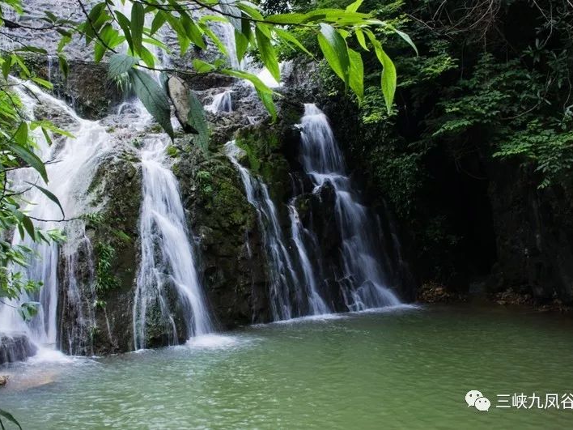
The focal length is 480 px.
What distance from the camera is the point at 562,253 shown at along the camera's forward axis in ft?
30.6

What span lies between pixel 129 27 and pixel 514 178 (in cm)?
1101

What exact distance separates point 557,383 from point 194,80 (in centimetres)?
1287

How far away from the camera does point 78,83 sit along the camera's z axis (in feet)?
42.8

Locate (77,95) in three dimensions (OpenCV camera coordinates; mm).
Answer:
(-5711, -3247, 12848)

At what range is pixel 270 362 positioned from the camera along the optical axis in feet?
20.2

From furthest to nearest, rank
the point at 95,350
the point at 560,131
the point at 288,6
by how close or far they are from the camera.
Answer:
the point at 288,6, the point at 560,131, the point at 95,350

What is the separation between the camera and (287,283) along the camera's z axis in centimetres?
985

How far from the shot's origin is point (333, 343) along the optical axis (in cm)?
717

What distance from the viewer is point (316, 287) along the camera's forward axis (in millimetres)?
10373

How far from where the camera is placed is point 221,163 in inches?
396

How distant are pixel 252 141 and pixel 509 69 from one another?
18.1 ft

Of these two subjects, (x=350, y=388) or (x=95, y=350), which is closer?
(x=350, y=388)

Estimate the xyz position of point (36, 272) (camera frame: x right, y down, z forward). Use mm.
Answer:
(-4002, 921, 7526)

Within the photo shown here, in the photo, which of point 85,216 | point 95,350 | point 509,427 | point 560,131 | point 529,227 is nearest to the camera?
point 85,216

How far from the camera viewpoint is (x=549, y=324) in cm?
829

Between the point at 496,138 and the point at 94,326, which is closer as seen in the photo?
the point at 94,326

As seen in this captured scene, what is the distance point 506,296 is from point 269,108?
11325 mm

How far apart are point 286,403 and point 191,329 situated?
12.1 ft

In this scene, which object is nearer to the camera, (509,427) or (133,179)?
(509,427)

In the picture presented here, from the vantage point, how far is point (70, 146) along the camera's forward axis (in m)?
10.1

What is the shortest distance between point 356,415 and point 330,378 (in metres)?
1.04

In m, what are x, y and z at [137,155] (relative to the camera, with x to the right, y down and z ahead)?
(-3.01, -1.19, 9.53)
